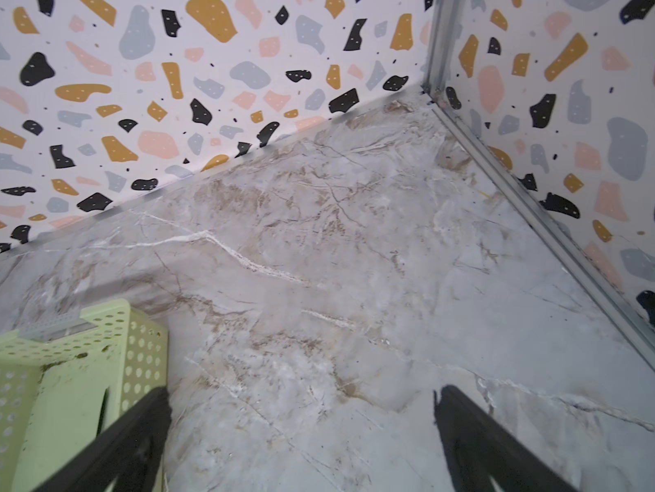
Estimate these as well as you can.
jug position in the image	no jug in view
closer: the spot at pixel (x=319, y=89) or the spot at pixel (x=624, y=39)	the spot at pixel (x=624, y=39)
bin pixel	(x=2, y=383)
